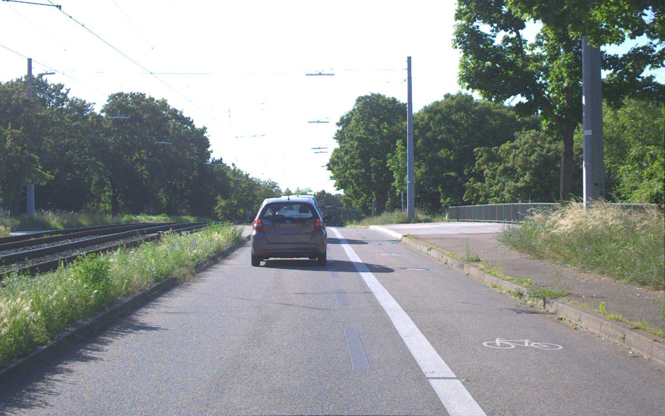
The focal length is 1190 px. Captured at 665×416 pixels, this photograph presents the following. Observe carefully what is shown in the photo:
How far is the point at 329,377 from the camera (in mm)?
10039

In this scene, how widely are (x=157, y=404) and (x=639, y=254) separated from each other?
1210cm

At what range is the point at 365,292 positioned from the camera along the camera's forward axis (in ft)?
62.1

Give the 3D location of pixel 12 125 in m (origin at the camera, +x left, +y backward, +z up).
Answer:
(18.24, -68.22, 4.47)

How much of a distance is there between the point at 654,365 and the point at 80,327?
5754 millimetres

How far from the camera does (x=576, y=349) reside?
12.1 metres

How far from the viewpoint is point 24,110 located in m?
66.8

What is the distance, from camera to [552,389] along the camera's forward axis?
376 inches

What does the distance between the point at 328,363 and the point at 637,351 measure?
332 cm

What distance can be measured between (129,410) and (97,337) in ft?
13.5

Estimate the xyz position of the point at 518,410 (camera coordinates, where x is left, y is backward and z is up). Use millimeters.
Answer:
(-1353, -8520, -1472)

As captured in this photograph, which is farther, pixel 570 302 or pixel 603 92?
pixel 603 92

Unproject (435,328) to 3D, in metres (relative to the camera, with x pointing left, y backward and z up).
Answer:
(-1.22, -13.75, -1.44)

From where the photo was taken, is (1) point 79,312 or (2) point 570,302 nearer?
(1) point 79,312

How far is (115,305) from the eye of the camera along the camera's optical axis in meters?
14.2

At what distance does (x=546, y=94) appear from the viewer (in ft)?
95.8

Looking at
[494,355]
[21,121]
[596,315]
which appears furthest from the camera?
[21,121]

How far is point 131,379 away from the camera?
9.90 metres

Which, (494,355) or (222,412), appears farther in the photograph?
(494,355)

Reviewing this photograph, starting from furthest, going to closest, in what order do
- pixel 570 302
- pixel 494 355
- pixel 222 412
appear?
pixel 570 302 → pixel 494 355 → pixel 222 412

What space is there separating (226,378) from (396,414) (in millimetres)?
2044

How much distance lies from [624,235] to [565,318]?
7.83 m

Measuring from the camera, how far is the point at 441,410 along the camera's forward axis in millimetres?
8455
